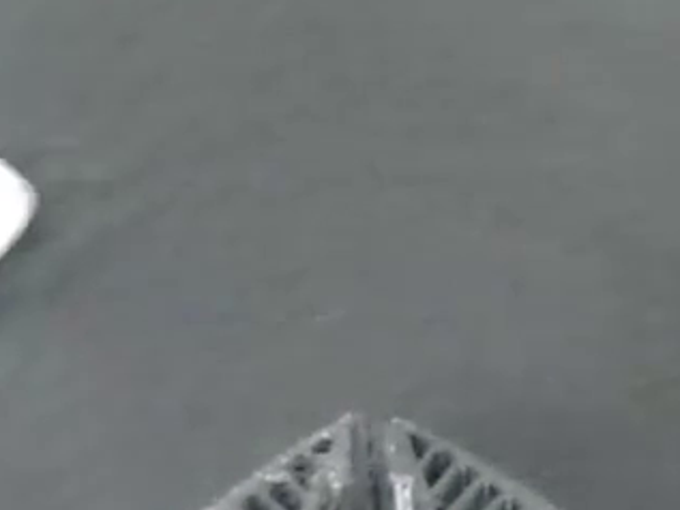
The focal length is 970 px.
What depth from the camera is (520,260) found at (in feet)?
0.661

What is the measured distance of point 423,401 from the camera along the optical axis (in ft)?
0.610

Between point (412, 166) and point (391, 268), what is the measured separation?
0.082 feet

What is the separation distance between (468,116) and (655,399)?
0.244ft

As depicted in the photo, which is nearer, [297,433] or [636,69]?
[297,433]

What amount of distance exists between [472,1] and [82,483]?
139mm

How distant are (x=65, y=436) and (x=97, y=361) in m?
0.015

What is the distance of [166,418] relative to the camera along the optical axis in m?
0.180

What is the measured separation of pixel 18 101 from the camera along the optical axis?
8.06 inches

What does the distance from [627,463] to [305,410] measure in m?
0.064

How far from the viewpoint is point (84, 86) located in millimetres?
208

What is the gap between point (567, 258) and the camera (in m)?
0.203

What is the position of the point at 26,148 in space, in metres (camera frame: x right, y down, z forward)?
(-0.061, -0.021, 0.200)

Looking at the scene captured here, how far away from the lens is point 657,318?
199 mm

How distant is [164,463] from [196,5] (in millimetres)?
102

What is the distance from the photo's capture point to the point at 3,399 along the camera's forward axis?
0.179 m

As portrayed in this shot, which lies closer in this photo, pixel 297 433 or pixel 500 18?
pixel 297 433

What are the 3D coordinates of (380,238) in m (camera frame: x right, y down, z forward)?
(0.008, -0.003, 0.200)

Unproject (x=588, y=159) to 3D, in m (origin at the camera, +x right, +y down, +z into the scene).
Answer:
(0.056, -0.022, 0.214)

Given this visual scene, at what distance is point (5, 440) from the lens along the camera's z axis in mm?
176
